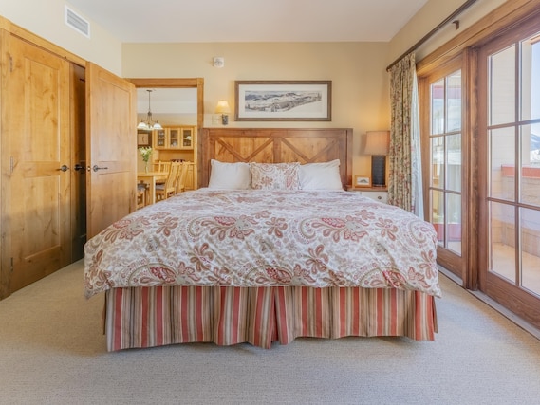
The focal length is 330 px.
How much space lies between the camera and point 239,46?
13.9 ft

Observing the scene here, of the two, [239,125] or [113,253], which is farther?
[239,125]

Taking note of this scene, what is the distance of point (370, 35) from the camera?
13.1 ft

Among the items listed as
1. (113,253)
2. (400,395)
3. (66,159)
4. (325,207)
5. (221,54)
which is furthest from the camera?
(221,54)

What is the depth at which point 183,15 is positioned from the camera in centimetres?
355

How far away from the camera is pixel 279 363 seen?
167 centimetres

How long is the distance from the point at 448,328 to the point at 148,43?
4.51m

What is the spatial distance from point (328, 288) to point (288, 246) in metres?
0.36

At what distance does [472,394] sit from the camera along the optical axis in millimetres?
1412

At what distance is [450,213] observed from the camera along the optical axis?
3.04 m

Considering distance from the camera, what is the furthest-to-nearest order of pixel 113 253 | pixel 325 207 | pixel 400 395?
pixel 325 207 → pixel 113 253 → pixel 400 395

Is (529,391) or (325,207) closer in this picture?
(529,391)

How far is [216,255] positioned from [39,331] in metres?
1.28

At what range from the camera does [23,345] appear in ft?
6.12

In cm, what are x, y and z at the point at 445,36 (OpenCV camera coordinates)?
(153, -144, 285)

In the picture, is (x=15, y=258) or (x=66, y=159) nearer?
(x=15, y=258)

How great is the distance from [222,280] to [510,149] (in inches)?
83.5

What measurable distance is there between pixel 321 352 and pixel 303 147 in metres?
2.89

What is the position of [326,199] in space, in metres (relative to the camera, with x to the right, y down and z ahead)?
(0.44, -0.02, 2.55)

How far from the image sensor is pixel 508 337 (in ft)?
6.15

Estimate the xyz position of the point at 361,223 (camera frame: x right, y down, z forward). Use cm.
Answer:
(48, 11, 173)

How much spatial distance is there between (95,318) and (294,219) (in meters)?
1.51

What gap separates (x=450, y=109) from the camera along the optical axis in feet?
9.82
